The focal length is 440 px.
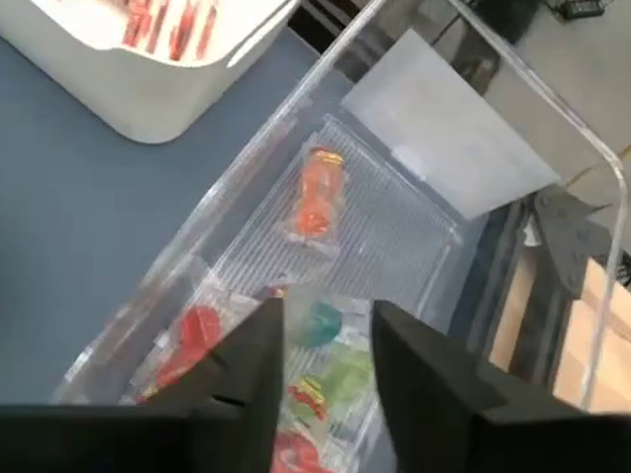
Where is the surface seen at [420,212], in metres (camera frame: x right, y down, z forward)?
(0.067, -0.015, 0.285)

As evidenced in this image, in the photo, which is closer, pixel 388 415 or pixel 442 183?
pixel 388 415

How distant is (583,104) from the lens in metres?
2.011

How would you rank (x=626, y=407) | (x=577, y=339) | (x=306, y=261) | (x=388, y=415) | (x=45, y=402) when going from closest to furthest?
(x=388, y=415)
(x=45, y=402)
(x=306, y=261)
(x=577, y=339)
(x=626, y=407)

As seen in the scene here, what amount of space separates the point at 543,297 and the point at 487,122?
136 mm

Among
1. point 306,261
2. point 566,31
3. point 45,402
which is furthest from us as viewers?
point 566,31

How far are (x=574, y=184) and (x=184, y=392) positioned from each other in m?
0.246

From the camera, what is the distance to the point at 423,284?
269 mm

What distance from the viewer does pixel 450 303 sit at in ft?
0.900

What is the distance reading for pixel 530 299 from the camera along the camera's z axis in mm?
296

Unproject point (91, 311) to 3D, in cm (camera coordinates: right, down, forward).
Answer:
(-10.0, 3.3, 18.9)

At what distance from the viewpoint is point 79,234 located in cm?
19.6

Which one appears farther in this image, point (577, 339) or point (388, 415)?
point (577, 339)

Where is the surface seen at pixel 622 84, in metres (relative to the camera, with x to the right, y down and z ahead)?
(1.501, -0.747, 2.226)

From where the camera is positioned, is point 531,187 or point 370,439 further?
point 531,187

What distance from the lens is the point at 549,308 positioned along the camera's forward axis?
0.300 m

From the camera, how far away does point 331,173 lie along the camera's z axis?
0.248 m

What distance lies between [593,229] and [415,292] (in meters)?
0.102

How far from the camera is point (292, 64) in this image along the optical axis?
11.03 inches

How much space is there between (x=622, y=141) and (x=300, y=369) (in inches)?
94.83

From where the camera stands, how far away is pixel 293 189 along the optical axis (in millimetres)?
251

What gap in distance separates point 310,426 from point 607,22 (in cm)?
286.9

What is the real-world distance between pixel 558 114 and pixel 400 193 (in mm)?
95
